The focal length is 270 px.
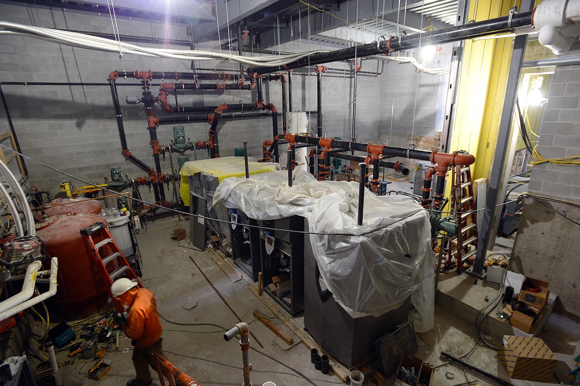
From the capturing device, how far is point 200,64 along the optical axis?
610 centimetres

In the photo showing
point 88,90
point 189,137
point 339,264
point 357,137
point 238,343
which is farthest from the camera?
point 357,137

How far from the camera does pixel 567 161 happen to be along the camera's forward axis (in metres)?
2.92

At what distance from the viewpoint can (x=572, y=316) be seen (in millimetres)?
3092

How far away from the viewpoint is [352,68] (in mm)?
7914

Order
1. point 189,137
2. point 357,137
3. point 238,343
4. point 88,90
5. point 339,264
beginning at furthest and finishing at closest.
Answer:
point 357,137
point 189,137
point 88,90
point 238,343
point 339,264

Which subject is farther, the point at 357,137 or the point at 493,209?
the point at 357,137

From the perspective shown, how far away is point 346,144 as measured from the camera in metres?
3.86

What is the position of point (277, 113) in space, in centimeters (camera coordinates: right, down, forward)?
(-33, -207, 714)

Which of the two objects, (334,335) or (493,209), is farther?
(493,209)

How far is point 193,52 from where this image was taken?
333 cm

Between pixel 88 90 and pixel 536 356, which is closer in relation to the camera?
pixel 536 356

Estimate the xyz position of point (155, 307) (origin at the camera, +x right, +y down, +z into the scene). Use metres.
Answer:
(-1.15, 0.98, 2.34)

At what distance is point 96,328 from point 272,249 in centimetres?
215

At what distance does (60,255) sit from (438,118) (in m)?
8.69

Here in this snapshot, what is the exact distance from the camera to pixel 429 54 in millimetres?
7242

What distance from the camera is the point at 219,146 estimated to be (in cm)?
661

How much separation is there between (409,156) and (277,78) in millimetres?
4362

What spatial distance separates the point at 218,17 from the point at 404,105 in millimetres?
6295

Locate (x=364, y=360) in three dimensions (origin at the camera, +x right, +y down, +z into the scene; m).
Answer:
(0.67, 1.51, 2.47)

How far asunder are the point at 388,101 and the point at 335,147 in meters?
6.41

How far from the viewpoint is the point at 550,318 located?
3.11 metres

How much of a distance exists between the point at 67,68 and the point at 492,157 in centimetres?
728
